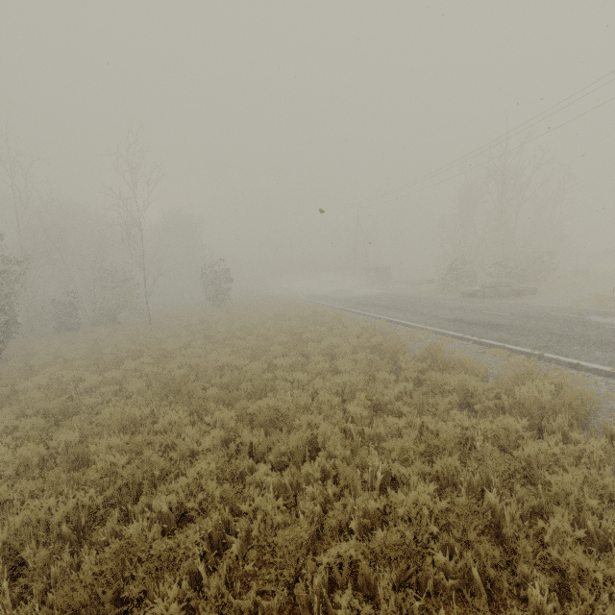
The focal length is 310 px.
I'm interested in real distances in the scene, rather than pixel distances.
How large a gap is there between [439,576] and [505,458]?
6.14 ft

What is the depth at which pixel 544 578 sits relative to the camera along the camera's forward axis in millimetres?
2914

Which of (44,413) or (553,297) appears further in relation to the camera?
(553,297)

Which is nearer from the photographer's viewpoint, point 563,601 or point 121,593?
point 563,601

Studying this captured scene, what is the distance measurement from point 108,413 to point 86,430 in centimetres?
73

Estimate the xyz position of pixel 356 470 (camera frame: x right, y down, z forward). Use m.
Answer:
(0.75, 2.52, 4.75)

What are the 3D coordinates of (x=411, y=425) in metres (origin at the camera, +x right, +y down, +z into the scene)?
(2.04, 2.30, 6.00)

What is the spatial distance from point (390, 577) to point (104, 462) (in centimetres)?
466

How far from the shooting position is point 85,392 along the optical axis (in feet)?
31.2

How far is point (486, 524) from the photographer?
3.84m

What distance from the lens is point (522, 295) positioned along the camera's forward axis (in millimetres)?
20000

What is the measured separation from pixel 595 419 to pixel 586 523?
2938mm

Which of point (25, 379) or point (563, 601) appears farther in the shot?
point (25, 379)

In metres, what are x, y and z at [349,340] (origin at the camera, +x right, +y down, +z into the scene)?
(1.56, 1.23, 11.45)

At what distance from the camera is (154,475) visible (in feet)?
16.3

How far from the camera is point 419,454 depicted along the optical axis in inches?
187

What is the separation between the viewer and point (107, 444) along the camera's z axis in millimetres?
5629

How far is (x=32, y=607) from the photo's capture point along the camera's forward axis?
3.12 m

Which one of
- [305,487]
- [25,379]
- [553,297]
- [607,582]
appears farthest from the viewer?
[553,297]

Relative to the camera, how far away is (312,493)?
435 centimetres

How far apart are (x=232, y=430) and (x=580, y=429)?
627 cm

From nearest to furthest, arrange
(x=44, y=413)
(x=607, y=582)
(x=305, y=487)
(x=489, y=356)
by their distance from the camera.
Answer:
(x=607, y=582) < (x=305, y=487) < (x=44, y=413) < (x=489, y=356)
